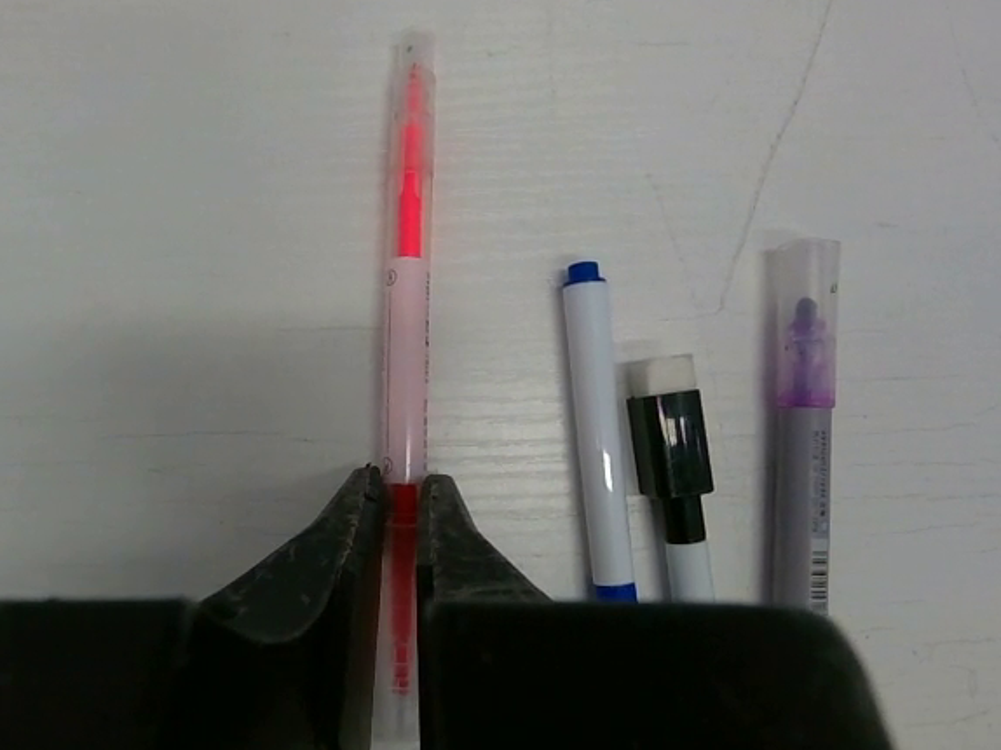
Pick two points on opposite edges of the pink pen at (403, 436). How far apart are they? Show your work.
Physical size ~ 15.9 cm
Endpoints: (396, 736), (414, 34)
Size in pixels = sqrt((414 - 396)**2 + (736 - 34)**2) = 702 px
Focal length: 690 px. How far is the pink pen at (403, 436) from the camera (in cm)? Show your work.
Distance from the camera = focal length * physical size / size in pixels = 690 * 15.9 / 702 = 15.6 cm
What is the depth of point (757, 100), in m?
0.164
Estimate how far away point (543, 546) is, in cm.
15.5
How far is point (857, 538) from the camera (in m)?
0.162
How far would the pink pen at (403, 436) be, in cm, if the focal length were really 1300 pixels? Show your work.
Distance from the camera = focal length * physical size / size in pixels = 1300 * 15.9 / 702 = 29.4 cm
